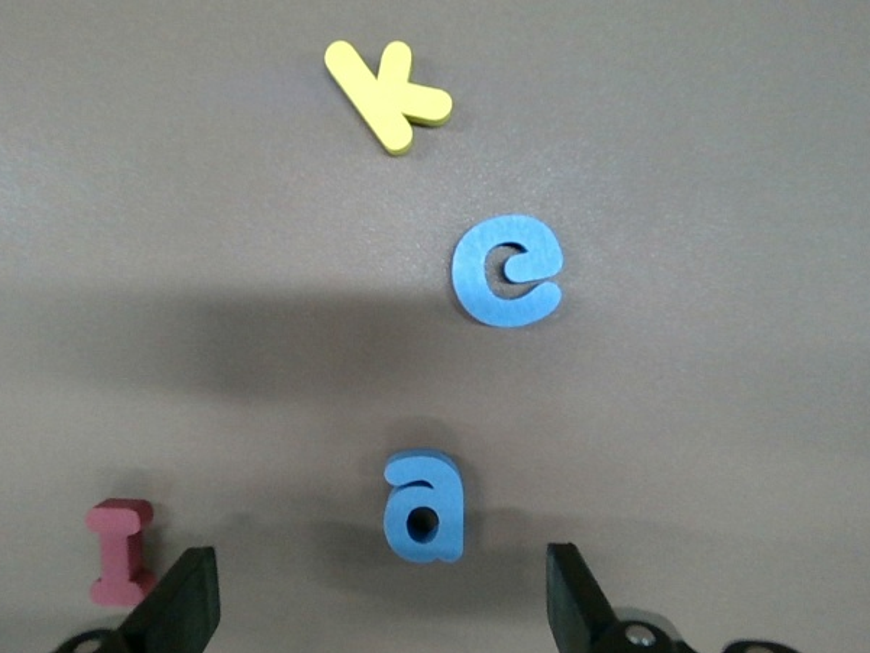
Does reaching the blue letter at (540,259) mean moving the hand left or right?
Right

